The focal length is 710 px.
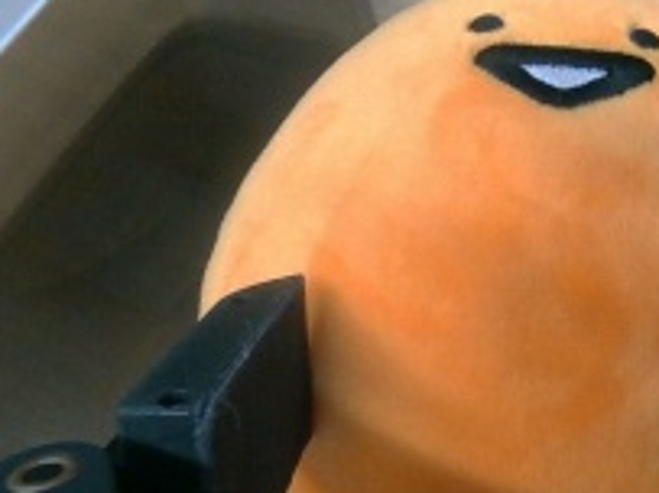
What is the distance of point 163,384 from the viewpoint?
0.073 m

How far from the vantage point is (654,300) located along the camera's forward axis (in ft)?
0.306

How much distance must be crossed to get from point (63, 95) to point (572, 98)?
0.275 meters

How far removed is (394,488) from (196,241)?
0.180 metres

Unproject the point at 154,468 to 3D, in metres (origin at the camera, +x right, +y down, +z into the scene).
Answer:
(-0.016, 0.021, 0.068)

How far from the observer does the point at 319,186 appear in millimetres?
116

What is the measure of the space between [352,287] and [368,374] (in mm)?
13

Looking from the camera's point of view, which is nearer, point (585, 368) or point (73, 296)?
point (585, 368)

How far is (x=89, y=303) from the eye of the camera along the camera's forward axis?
0.880 feet

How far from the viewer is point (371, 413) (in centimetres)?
9.7

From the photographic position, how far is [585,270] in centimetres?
9.5

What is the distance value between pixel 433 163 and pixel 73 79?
27.1 centimetres

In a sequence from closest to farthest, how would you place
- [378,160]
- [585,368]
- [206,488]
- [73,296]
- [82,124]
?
[206,488] < [585,368] < [378,160] < [73,296] < [82,124]

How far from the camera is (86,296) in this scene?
0.270 metres

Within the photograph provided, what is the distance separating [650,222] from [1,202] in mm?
280

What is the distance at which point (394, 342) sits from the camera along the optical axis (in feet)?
0.321

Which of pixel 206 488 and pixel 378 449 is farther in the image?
pixel 378 449

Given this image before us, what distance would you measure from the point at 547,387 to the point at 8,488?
0.206 ft

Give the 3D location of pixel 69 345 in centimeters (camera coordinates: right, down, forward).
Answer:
(-8.8, 3.5, 26.2)

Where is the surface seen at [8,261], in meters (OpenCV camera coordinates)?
(-0.120, 0.006, 0.296)

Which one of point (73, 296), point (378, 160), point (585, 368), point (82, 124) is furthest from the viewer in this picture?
point (82, 124)

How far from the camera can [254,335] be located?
8.2 centimetres

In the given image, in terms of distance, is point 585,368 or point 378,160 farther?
point 378,160
